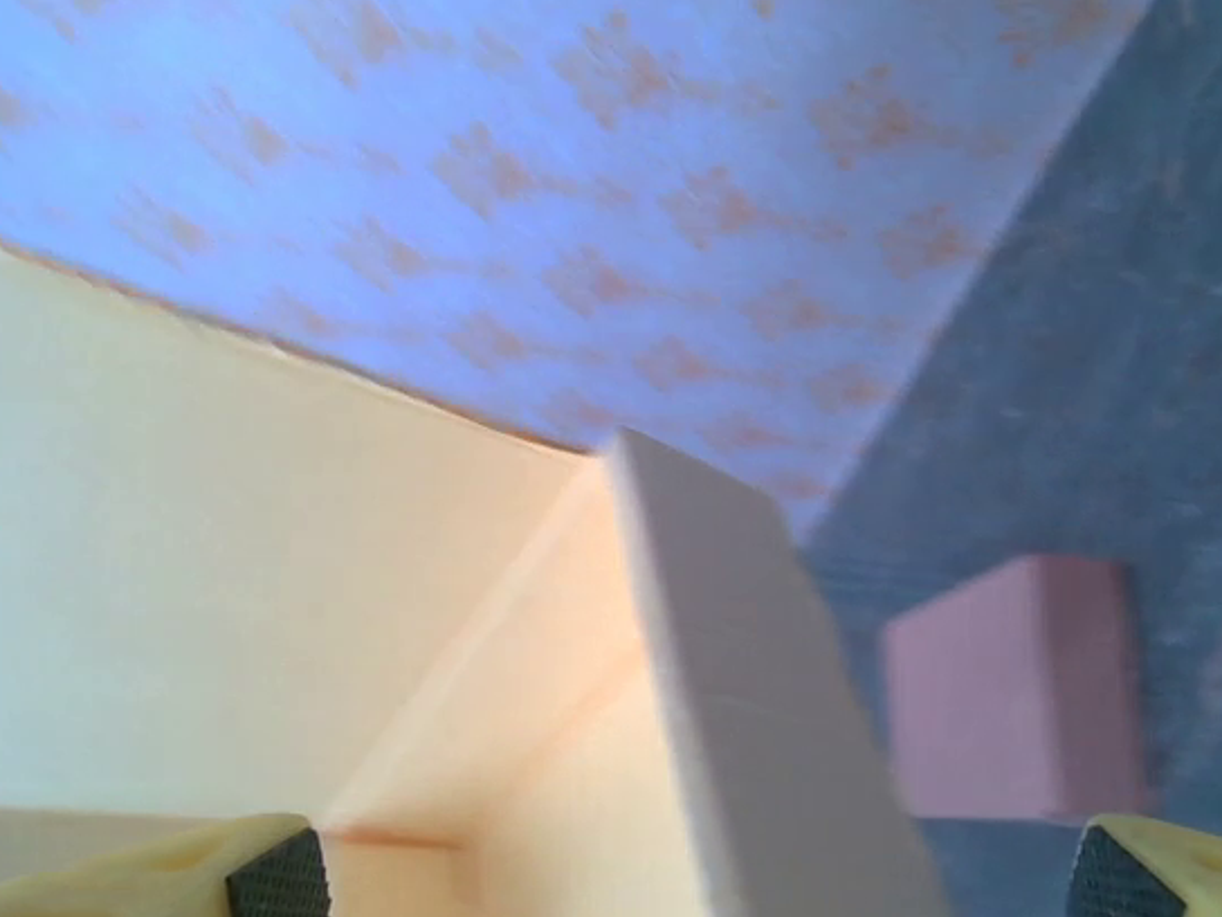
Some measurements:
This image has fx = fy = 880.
the small pink block width across - 4.0 inches
camera depth of the small pink block - 14.1 inches
